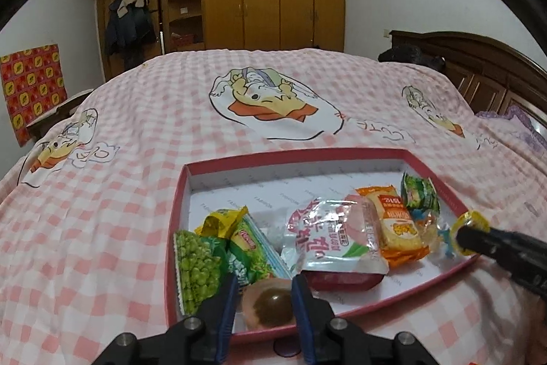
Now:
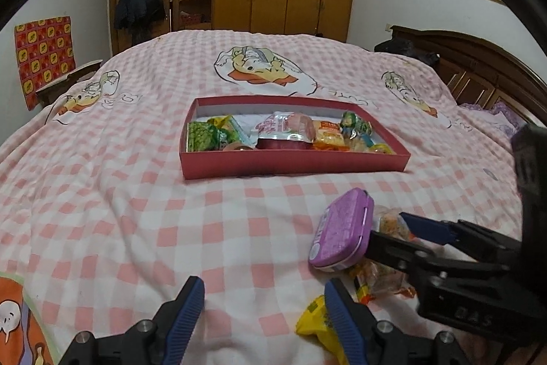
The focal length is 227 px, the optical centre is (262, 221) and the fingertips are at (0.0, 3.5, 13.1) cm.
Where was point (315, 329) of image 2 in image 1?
out of view
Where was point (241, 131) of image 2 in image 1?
[267, 245]
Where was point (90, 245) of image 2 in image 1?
out of view
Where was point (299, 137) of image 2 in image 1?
[371, 264]
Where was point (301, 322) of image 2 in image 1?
out of view
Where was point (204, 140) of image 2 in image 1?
[207, 281]
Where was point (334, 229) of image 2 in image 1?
out of view
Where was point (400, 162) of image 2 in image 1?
[480, 259]
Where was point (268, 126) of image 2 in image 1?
[314, 234]
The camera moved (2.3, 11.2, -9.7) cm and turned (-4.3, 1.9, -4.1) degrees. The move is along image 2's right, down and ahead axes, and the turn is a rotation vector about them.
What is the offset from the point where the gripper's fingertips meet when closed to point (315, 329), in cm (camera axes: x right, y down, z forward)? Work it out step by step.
In image 1: out of view, so can't triangulate
Estimated depth ≈ 11.4 cm
Right of the camera ≈ 3.0 cm
Down from the camera ≈ 6.0 cm
Offset = (right, down, depth) − fingertips = (3.0, 6.0, 11.4) − (0.0, 3.5, 13.1) = (3.0, 2.5, -1.7) cm
Between the fingers? no
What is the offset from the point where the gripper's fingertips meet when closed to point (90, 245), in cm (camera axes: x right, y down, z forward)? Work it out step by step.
In image 1: out of view, so can't triangulate
Estimated depth ≈ 13.8 cm
Right of the camera ≈ -13.3 cm
Down from the camera ≈ 1.8 cm
Offset = (right, down, depth) − fingertips = (-13.3, 1.8, 13.8) − (0.0, 3.5, 13.1) = (-13.3, -1.7, 0.7) cm
Between the fingers? no
